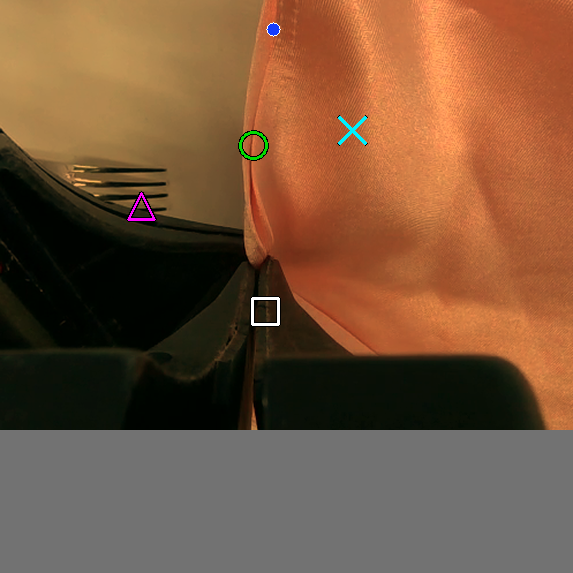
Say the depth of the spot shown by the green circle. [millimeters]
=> 156 mm
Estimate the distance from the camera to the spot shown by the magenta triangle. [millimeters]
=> 225 mm
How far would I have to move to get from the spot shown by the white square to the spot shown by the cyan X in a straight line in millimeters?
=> 73 mm
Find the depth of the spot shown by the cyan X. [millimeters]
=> 147 mm
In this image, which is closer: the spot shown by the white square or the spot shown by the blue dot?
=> the spot shown by the white square
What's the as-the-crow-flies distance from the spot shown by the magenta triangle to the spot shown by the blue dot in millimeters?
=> 117 mm
